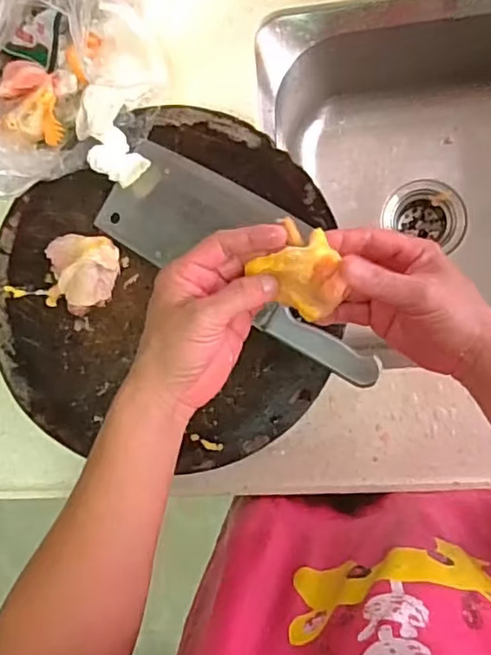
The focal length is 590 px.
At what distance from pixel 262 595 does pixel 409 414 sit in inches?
10.20

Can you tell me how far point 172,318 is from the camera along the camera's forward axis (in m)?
0.389

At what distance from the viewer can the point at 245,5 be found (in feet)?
2.055

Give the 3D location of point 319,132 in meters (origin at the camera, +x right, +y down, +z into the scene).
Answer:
(0.101, -0.267, 0.799)

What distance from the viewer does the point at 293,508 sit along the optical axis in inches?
22.43

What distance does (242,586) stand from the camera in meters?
0.413

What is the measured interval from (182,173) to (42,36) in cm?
20.4

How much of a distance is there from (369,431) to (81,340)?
1.001 feet

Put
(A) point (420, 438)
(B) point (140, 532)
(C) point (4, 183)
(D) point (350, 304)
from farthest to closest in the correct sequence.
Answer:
(A) point (420, 438), (C) point (4, 183), (D) point (350, 304), (B) point (140, 532)

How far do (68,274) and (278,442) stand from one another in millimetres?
270

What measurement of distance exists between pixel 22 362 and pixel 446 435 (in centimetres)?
43.3

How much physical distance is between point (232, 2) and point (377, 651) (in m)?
0.618

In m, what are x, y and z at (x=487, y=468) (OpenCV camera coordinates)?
(0.232, 0.135, 0.569)

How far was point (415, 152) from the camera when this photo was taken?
2.656 feet

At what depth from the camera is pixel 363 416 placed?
0.595 m

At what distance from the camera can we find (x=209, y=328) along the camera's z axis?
0.386 m

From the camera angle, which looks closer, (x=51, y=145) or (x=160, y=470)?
(x=160, y=470)

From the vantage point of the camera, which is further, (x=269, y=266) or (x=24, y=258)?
(x=24, y=258)

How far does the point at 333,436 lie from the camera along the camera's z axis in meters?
0.597

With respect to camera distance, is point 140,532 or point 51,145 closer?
point 140,532

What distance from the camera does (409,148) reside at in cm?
81.0

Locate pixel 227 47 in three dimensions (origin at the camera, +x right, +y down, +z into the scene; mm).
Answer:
(-19, -305, 635)

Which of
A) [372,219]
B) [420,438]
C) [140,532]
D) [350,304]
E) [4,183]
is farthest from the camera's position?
[372,219]
